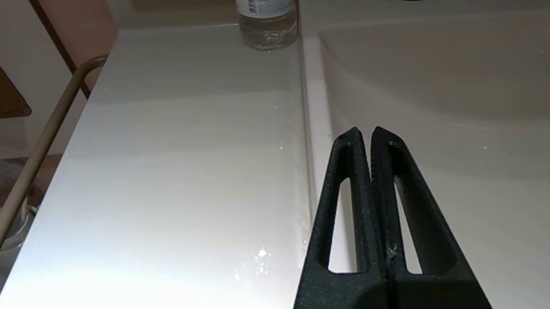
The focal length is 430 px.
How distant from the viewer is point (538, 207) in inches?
14.66

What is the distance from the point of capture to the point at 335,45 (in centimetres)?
41.2

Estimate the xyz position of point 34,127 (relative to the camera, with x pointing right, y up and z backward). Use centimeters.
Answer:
(-34.8, 3.9, -66.8)

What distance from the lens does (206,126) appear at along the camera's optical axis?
0.41 metres

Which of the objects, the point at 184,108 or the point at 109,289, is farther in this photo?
the point at 184,108

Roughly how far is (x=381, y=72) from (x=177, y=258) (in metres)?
0.26

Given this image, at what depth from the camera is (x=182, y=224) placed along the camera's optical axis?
329mm

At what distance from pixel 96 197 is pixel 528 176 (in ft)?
1.30

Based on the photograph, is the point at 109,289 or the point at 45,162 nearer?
the point at 109,289

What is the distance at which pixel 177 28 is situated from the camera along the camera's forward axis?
0.53 m

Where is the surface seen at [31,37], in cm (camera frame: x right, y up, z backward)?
(-29.0, 14.0, -55.0)

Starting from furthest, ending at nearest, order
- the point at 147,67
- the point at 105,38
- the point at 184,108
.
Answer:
1. the point at 105,38
2. the point at 147,67
3. the point at 184,108

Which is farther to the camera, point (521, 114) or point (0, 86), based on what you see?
point (0, 86)

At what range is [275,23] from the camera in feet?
1.52

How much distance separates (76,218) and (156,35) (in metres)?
0.26

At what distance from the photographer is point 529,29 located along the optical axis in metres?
0.40

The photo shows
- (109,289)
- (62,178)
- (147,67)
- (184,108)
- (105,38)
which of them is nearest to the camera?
(109,289)

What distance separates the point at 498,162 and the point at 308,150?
0.739 ft

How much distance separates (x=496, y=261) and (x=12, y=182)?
65.7 centimetres

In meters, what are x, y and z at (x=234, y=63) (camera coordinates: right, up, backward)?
(-0.042, 0.099, -0.472)

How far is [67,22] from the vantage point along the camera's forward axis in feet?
1.80

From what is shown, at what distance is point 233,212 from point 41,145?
196 millimetres

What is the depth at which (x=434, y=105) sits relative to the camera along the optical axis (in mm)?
437
